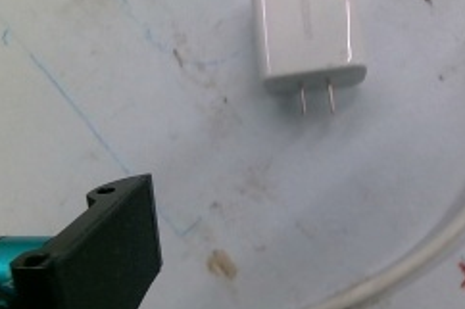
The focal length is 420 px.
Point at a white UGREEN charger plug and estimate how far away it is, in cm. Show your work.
Pixel: (306, 12)
Edge pixels: (259, 47), (359, 33)
Apparent size = √((359 - 259)² + (47 - 33)²) = 101 px
Physical size ≈ 4.4 cm
Depth = focal length × physical size / apparent size = 420 × 4.4 / 101 = 18.3 cm
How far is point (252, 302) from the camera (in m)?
0.20
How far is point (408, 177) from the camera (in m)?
0.20
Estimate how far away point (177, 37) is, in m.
0.21
